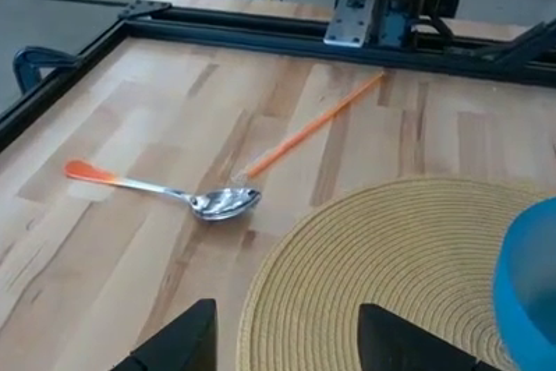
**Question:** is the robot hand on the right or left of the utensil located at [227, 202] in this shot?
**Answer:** right

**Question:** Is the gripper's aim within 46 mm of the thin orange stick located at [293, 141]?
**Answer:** yes

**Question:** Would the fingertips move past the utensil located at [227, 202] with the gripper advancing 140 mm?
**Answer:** no

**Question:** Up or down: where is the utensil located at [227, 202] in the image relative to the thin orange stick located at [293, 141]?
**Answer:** down

